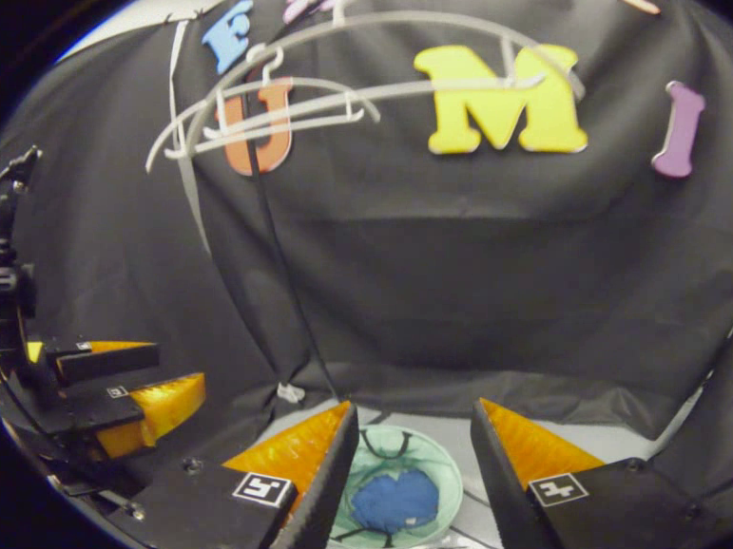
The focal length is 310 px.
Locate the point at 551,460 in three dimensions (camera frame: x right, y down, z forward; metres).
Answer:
(0.060, 0.072, 0.071)

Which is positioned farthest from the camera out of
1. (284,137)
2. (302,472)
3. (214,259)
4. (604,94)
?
(214,259)

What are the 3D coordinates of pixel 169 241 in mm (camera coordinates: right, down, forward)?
(-499, -98, 647)

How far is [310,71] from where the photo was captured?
18.60 inches

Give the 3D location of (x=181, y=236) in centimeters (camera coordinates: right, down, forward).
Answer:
(-48.0, -11.3, 67.4)

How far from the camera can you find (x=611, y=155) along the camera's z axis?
0.347 metres

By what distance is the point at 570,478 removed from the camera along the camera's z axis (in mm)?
53

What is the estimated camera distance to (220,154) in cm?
61.5

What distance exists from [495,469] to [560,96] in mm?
552

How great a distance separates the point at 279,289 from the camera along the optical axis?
2.454 ft

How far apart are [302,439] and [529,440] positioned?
0.091m

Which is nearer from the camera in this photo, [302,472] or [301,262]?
[302,472]

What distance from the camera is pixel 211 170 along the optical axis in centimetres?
63.6

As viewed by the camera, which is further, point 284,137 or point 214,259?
point 214,259

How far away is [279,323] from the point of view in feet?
2.581

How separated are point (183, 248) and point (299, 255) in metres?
0.322

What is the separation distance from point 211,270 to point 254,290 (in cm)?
13.3

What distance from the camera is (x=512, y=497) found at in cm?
5.7

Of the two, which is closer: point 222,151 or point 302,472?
point 302,472

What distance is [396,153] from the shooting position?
504 mm

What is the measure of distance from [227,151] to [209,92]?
19.8cm

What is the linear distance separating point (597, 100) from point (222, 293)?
940mm

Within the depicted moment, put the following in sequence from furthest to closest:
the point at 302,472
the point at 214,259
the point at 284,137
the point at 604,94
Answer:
the point at 214,259, the point at 284,137, the point at 604,94, the point at 302,472
